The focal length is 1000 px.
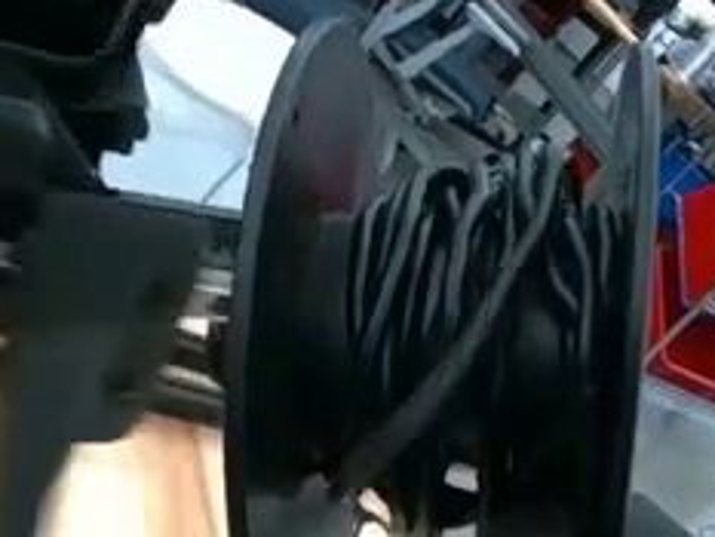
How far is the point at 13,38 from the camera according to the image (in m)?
0.187

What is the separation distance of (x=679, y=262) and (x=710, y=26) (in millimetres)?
821

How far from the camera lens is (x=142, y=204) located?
0.179 meters

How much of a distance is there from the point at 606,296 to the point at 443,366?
1.9cm

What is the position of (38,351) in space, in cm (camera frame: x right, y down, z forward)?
(-5.0, 1.4, 16.5)

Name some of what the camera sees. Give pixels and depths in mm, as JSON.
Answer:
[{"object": "spool", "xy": [425, 369], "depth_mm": 110}]

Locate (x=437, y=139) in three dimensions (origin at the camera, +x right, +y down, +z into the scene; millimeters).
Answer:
(332, -511, 4037)

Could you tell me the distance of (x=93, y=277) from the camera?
0.567 ft

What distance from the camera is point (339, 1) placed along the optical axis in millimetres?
2918

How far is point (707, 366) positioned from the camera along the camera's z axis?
332.4cm

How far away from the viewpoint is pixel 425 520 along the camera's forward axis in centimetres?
11.2

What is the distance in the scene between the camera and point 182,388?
69.0 cm

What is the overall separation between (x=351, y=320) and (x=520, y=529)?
0.115ft

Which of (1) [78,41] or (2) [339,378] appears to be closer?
(2) [339,378]

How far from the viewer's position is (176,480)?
2.087 ft

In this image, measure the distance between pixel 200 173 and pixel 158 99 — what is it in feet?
0.530

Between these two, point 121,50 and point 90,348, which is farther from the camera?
point 121,50

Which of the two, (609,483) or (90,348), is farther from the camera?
(90,348)
